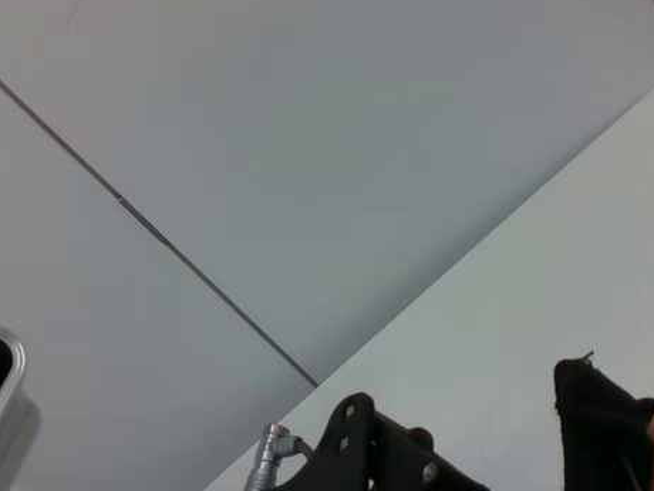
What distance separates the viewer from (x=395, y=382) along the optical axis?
2.043 feet

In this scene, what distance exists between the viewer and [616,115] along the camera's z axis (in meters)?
0.695

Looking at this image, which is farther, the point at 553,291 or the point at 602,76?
the point at 602,76

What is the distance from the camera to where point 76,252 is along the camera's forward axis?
0.605 m

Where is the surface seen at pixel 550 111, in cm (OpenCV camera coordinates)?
(17.8, -10.7, 67.9)

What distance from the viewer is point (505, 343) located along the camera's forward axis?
0.573 metres

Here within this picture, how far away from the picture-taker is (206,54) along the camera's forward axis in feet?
1.903

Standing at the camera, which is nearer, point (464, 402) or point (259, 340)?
point (464, 402)

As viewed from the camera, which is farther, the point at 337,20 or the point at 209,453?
the point at 209,453

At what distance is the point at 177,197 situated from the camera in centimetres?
61.2

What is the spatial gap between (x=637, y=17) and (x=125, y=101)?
39.6cm

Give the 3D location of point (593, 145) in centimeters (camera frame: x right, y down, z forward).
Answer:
(21.3, -8.0, 68.0)

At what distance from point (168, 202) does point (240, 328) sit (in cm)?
11.8

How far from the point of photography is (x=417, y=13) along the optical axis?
0.613m

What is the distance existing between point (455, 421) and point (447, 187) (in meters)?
0.202

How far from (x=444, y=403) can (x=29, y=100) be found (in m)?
0.331

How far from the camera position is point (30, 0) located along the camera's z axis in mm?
537

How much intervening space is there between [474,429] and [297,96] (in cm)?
25.8

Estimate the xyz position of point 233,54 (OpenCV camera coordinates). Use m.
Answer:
(-0.063, -0.129, 0.585)

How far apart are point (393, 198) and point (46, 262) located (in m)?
0.255

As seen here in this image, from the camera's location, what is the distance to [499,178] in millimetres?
688
